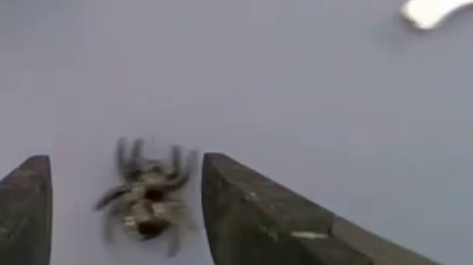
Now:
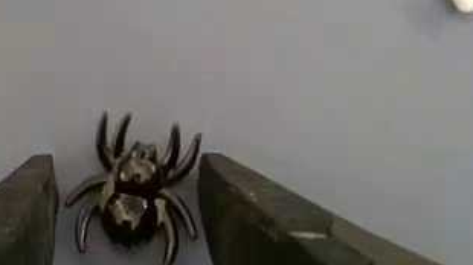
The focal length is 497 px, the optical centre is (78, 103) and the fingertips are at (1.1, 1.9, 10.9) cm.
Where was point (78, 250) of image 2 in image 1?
[104, 244]
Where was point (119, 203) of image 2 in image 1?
[135, 208]
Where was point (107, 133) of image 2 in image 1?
[125, 153]
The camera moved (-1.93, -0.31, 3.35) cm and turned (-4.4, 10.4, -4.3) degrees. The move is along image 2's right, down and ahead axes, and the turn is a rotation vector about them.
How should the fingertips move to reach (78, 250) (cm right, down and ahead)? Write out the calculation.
In image 1: (104, 244)
Lens distortion: small
Without the rotation = (104, 244) rotated by (4.4, -10.4, 4.3) degrees = (5, 203)
Parallax in x = 5 - 78 = -73 px
Pixels from centre = 5 - 78 = -73 px
Depth = (focal length * move right - pixels from centre * move ahead) / parallax = (497 * (-1.93) - (-73) * 3.35) / (-73) = (-959.21 - (-244.55)) / (-73) = -714.66 / (-73) = 9.8 cm
Right of the camera = (x - centre x) * depth / focal length = (78 - 78) * 9.8 / 497 = 0.0 cm
Down from the camera = (y - centre y) * depth / focal length = (250 - 103) * 9.8 / 497 = 2.9 cm
From the fingertips = (right, down, depth) - fingertips = (0.0, 2.9, 9.8) - (1.1, 1.9, 10.9) = (-1.1, 1.0, -1.1) cm
Between the fingers? yes
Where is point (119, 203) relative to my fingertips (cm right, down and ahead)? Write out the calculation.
In image 1: (135, 208)
Lens distortion: small
Without the rotation = (135, 208) rotated by (4.4, -10.4, 4.3) degrees = (38, 169)
Parallax in x = 38 - 119 = -81 px
Pixels from centre = 38 - 78 = -40 px
Depth = (focal length * move right - pixels from centre * move ahead) / parallax = (497 * (-1.93) - (-40) * 3.35) / (-81) = (-959.21 - (-134)) / (-81) = -825.21 / (-81) = 10.2 cm
Right of the camera = (x - centre x) * depth / focal length = (119 - 78) * 10.2 / 497 = 0.8 cm
Down from the camera = (y - centre y) * depth / focal length = (203 - 103) * 10.2 / 497 = 2.1 cm
From the fingertips = (right, down, depth) - fingertips = (0.8, 2.1, 10.2) - (1.1, 1.9, 10.9) = (-0.3, 0.2, -0.7) cm
Between the fingers? yes
